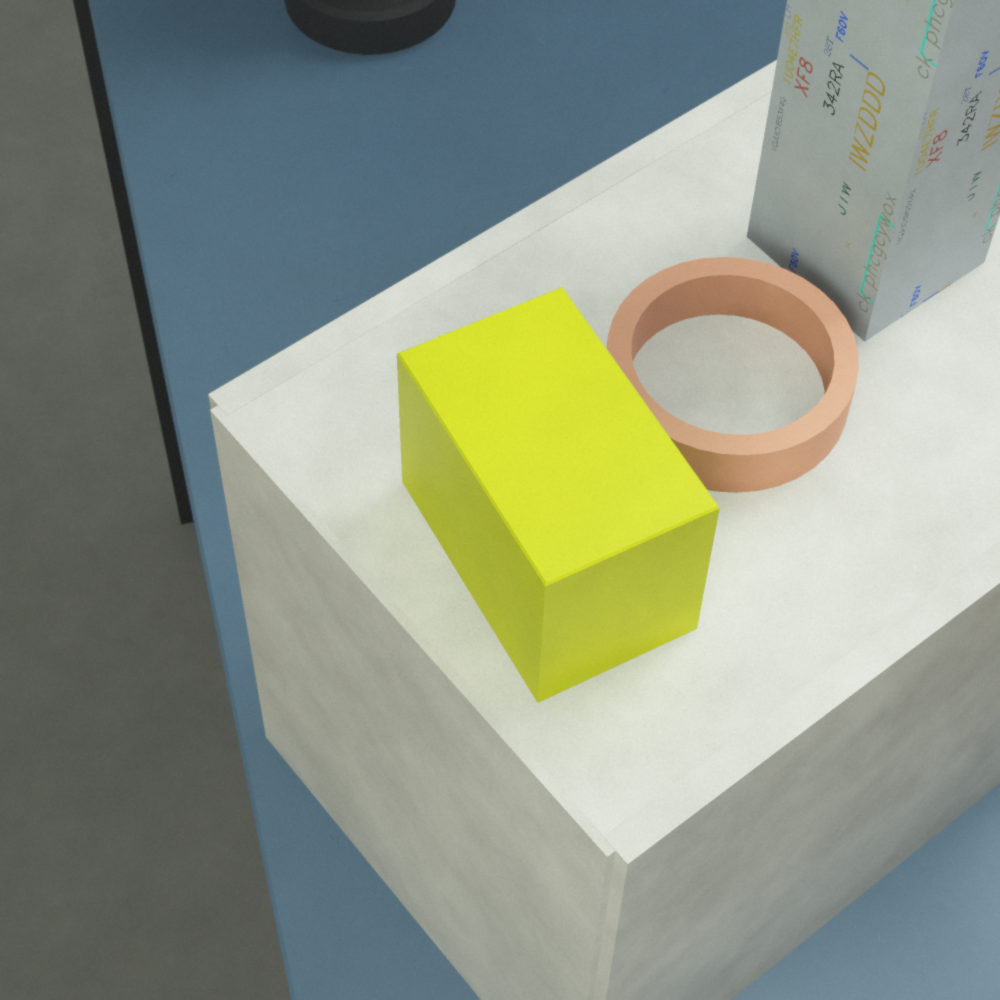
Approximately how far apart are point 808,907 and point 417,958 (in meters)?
0.179

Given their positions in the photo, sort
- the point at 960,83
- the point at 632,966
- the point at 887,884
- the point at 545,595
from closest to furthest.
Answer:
the point at 545,595 < the point at 960,83 < the point at 632,966 < the point at 887,884

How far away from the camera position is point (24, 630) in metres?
1.870

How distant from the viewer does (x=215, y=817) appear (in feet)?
5.797

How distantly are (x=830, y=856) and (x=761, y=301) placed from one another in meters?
0.238

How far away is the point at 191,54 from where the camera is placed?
49.39 inches

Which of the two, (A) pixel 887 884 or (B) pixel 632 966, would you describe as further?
(A) pixel 887 884

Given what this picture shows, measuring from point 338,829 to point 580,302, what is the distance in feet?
0.996

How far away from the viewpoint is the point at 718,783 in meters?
0.685

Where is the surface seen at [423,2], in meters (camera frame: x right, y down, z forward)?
(-0.047, -0.303, 1.236)

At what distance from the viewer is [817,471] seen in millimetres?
759

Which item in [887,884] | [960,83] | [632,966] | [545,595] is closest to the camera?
[545,595]

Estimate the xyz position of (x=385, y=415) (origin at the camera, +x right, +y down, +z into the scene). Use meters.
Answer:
(-0.043, -0.032, 0.770)

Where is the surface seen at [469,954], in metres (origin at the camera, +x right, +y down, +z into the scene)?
(-0.013, 0.199, 0.890)

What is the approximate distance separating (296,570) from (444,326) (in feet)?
0.365

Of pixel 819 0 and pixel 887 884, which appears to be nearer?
pixel 819 0

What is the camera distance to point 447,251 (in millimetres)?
1167

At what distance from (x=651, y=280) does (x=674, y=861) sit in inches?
8.76

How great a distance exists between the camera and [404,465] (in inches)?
29.11

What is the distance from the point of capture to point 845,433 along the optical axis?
769 millimetres

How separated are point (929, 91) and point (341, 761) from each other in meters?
0.392

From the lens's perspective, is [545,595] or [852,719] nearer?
[545,595]

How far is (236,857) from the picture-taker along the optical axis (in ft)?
5.729
